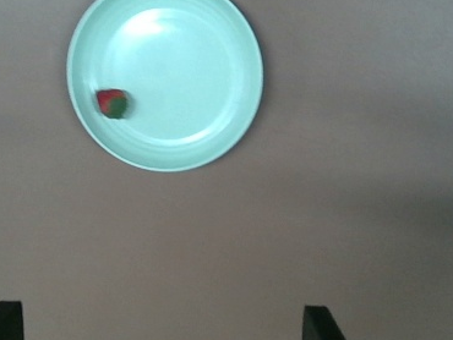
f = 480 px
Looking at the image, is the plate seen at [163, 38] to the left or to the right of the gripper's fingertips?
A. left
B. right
A
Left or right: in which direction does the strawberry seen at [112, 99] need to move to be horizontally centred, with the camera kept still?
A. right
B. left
A
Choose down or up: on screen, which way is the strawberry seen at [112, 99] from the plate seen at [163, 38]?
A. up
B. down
B
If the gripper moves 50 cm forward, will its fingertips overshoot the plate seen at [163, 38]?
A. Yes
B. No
A
